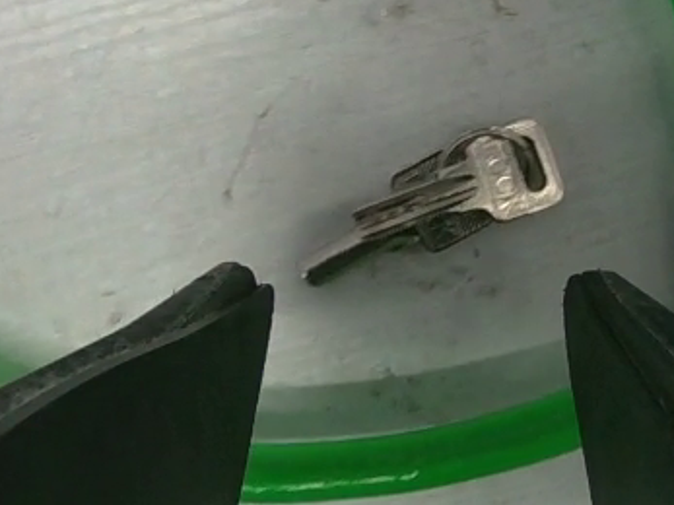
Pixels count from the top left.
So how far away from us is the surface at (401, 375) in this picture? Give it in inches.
approx. 7.2 in
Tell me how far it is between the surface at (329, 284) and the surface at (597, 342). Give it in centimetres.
approx. 6.9 cm
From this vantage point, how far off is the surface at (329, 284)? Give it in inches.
approx. 6.9 in
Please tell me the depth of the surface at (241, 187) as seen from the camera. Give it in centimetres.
approx. 17.2 cm
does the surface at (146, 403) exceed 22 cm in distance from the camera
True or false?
false
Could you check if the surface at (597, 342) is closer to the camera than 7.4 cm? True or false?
false
